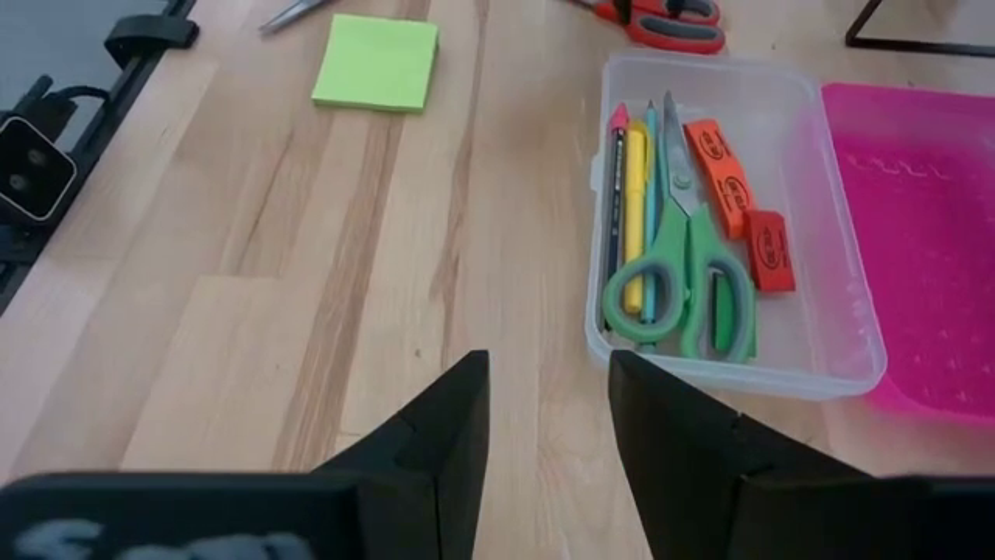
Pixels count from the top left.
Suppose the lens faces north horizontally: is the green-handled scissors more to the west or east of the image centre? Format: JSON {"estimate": "east"}
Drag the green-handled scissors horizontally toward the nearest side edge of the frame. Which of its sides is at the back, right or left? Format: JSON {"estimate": "left"}
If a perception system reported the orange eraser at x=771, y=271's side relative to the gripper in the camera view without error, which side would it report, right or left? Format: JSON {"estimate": "right"}
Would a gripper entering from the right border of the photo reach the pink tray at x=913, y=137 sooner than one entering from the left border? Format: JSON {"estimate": "yes"}
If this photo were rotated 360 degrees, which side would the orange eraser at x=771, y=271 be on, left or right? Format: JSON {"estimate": "right"}
